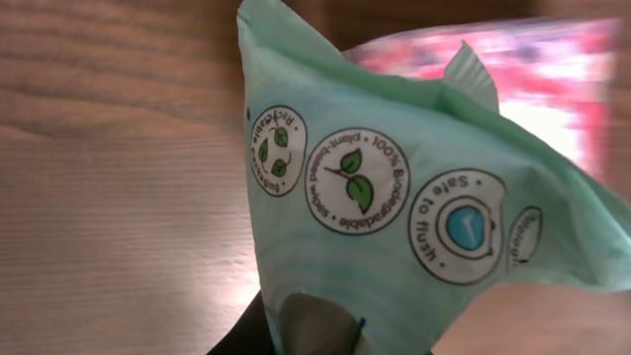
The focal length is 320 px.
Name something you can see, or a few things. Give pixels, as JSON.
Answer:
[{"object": "green wipes pack", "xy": [398, 196]}]

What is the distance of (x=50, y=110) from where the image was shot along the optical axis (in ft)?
0.526

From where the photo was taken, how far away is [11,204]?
0.169m

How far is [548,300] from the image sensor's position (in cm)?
25.4

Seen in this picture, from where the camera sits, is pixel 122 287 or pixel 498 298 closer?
pixel 122 287

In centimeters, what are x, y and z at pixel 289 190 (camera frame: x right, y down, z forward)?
(-0.5, 0.3, 6.9)

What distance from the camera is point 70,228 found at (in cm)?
17.7

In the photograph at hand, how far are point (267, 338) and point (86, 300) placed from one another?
182mm

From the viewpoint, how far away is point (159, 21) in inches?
6.25

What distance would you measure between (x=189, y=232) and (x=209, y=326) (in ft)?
0.217

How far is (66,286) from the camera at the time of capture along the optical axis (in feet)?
0.606

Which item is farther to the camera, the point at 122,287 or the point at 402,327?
the point at 122,287

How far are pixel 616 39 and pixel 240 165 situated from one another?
0.252 meters

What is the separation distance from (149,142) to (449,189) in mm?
161

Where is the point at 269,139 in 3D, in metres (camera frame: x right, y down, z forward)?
(-0.010, -0.009, 0.074)

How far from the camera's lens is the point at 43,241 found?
176 millimetres

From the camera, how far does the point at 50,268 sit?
0.592 ft

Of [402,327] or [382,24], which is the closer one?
[402,327]
